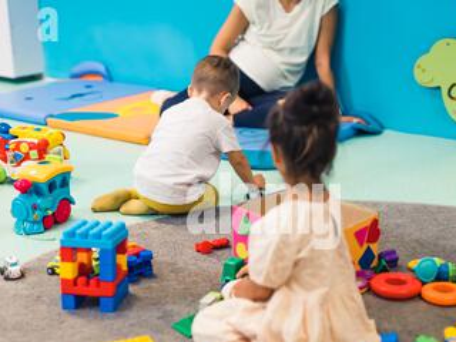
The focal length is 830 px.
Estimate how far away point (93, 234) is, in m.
1.834
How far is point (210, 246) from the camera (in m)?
2.217
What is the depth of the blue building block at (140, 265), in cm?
204.5
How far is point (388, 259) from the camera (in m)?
2.119
